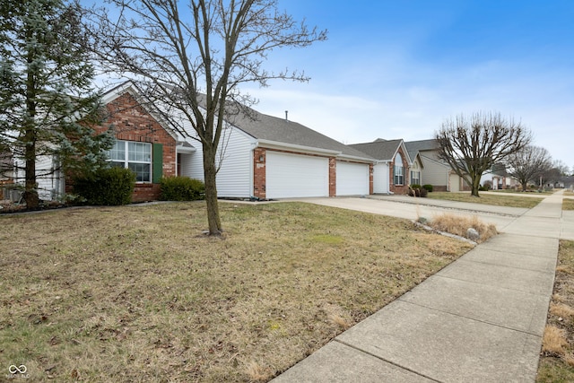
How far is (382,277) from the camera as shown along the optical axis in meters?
4.42

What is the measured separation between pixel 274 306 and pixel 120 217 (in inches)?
256

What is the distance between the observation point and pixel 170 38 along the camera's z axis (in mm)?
6293

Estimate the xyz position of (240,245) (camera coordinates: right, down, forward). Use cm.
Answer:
(-91, 107, 593)

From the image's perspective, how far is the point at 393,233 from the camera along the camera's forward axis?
25.5 feet

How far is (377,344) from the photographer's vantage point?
8.79ft

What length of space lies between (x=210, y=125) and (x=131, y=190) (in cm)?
614

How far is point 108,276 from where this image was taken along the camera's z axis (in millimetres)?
4141

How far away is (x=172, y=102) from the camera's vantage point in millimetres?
6355

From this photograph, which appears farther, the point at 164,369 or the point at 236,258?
the point at 236,258

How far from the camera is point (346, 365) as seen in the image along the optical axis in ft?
7.79

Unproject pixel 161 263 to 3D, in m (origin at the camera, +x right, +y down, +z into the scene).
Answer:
(-1.98, 1.13, 4.73)

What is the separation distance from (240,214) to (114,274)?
5.31 m

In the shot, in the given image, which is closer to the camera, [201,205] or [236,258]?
[236,258]

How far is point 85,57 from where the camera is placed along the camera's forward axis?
19.3ft

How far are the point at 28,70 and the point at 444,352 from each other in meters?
11.7

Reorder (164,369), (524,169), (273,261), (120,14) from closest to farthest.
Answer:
(164,369) → (273,261) → (120,14) → (524,169)

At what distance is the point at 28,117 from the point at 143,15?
5.05 meters

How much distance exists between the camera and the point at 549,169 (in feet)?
192

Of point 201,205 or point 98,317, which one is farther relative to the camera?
point 201,205

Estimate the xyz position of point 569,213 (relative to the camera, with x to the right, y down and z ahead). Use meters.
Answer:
(13.94, 1.06, 14.79)

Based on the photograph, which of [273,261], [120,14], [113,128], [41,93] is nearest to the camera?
[273,261]

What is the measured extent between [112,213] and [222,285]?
6.60 m
